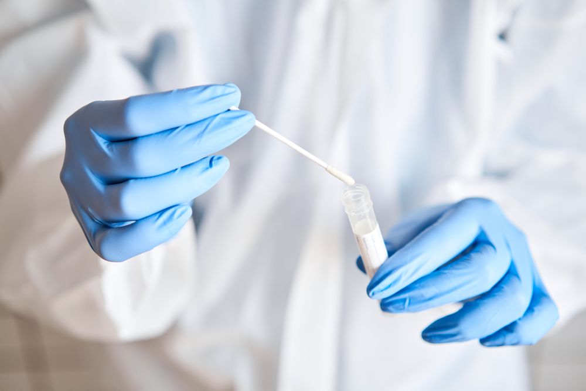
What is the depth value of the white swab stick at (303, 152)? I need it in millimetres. 423 mm
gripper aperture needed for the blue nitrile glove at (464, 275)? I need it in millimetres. 110 mm
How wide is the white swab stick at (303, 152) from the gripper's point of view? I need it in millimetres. 3 mm
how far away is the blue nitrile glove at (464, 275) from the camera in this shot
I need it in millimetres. 465 mm
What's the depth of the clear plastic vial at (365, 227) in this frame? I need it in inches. 17.7 in
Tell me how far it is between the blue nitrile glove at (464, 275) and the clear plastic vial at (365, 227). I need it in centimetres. 6.7 cm
